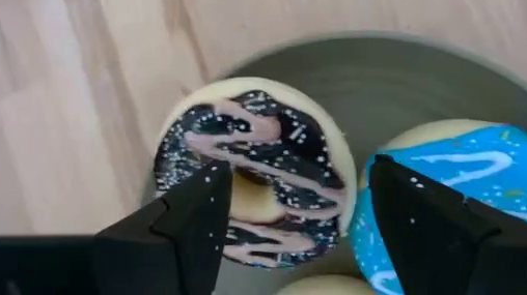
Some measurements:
> In a Ken Burns effect going from the dark sprinkled donut seen at (250, 166) to the blue donut seen at (464, 180), does the view drift right or left?
A) left
B) right
B)
> If the grey plate seen at (403, 78) were slid straight up to the top edge of the photo, would it still be in the left half?
A) yes
B) no
B)
> From the camera's view, would pushing the dark sprinkled donut seen at (250, 166) on its left side make it slide toward the blue donut seen at (464, 180)?
A) no
B) yes
B)
